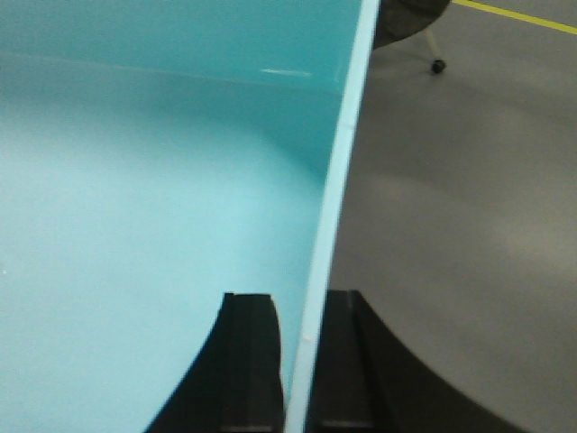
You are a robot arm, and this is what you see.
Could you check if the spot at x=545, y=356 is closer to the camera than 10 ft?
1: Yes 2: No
1
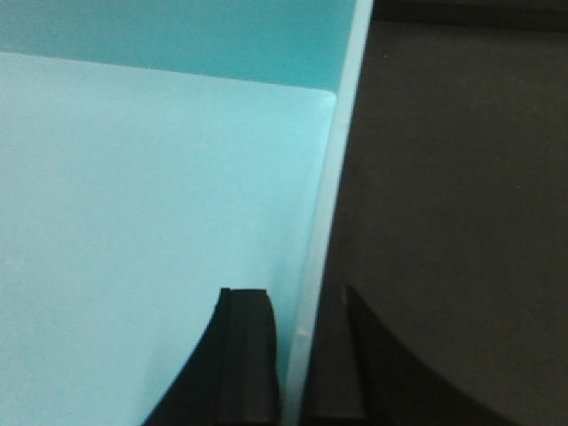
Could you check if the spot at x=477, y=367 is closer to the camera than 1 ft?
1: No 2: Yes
1
